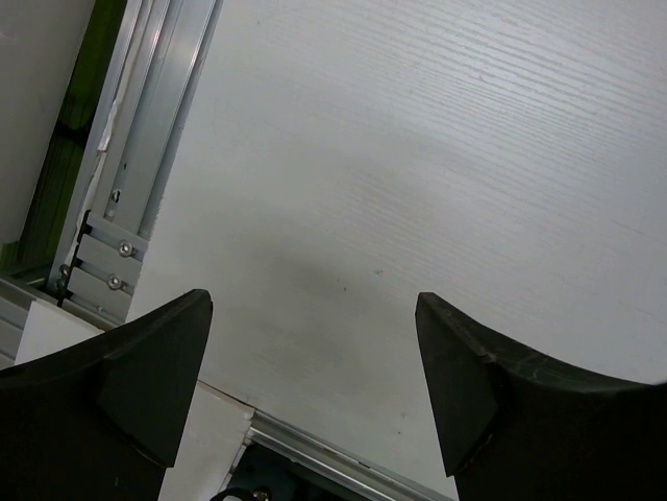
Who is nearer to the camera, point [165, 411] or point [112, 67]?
point [165, 411]
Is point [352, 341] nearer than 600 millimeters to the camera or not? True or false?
true
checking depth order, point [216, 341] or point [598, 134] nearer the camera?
point [598, 134]
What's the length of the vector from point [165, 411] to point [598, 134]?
256 millimeters
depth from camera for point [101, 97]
294 millimeters
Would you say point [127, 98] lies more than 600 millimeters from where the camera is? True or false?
false
